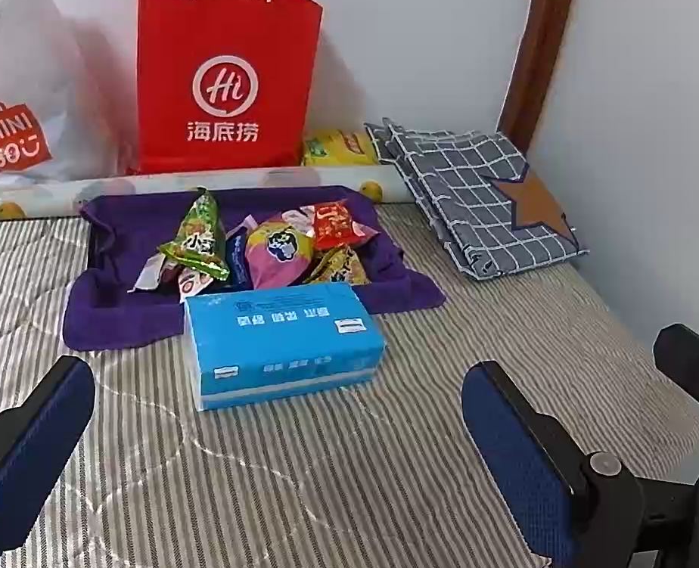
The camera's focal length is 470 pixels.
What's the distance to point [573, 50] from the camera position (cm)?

It's roughly 70.1 centimetres from the lens.

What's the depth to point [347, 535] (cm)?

It's 30.8 centimetres away.

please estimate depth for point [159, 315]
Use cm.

It's 38.8 centimetres away.

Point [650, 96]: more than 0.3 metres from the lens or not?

Yes

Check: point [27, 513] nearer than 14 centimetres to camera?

Yes

